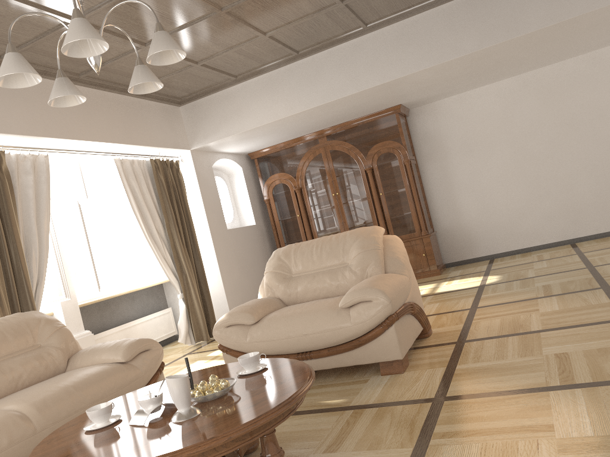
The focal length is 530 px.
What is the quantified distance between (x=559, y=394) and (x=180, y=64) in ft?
14.7

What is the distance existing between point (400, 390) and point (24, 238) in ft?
11.0

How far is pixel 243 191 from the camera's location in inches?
303

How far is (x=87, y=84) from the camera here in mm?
5105

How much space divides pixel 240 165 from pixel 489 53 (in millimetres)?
3714

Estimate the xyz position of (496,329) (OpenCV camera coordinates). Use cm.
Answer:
(132, 70, 364)

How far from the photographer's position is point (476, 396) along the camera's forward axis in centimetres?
254

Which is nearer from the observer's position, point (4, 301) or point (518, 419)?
point (518, 419)

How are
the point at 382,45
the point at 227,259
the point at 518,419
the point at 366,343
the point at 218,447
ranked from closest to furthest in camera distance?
1. the point at 218,447
2. the point at 518,419
3. the point at 366,343
4. the point at 382,45
5. the point at 227,259

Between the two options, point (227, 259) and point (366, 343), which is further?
point (227, 259)

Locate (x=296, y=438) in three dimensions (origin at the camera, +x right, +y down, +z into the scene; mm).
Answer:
(-42, 1022, 2570)

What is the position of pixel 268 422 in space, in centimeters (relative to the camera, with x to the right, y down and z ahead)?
(-13, 69, 187)

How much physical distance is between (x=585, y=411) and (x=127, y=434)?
5.87ft

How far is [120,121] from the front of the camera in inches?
216

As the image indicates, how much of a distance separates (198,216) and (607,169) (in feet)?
16.9

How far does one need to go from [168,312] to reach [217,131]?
2361 millimetres

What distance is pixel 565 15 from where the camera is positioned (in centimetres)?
489

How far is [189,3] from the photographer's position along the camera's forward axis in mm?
4086

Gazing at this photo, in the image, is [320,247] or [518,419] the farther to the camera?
[320,247]

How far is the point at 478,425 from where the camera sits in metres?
2.22

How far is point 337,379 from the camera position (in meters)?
3.37

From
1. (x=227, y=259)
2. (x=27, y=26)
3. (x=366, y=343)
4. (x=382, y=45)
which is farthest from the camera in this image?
(x=227, y=259)

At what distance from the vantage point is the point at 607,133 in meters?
6.58
